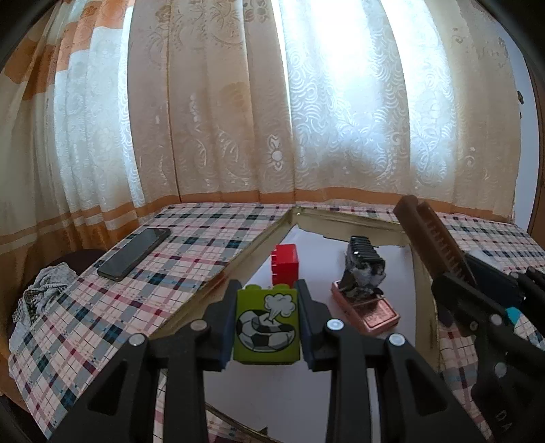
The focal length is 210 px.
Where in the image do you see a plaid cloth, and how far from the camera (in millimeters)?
(177, 259), 304 millimeters

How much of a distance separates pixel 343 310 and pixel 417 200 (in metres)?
0.126

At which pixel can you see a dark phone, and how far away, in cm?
(135,254), 30.5 cm

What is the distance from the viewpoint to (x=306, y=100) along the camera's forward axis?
347 millimetres

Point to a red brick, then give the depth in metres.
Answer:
(285,264), 0.171 metres

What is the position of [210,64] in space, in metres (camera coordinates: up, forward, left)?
(0.375, 0.337, 0.124)

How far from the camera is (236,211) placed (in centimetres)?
46.6

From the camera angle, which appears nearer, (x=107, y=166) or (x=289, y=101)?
(x=289, y=101)

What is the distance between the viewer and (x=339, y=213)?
300 mm

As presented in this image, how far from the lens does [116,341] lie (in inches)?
6.32

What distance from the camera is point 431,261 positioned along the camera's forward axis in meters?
0.093

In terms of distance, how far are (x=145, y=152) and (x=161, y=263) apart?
13.38 inches

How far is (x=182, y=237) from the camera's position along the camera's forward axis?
36.9 cm

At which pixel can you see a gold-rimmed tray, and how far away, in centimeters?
(240, 257), 21.8 centimeters

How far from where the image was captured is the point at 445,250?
8.9 centimetres

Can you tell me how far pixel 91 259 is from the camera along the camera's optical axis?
58.0 cm

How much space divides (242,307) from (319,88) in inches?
16.98

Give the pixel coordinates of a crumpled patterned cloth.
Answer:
(41, 293)

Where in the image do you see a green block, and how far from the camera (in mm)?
(266,325), 92 mm

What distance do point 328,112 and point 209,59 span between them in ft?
0.966

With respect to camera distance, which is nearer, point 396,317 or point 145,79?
point 396,317

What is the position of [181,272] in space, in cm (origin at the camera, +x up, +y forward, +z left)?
(-5.6, 27.4, 12.0)
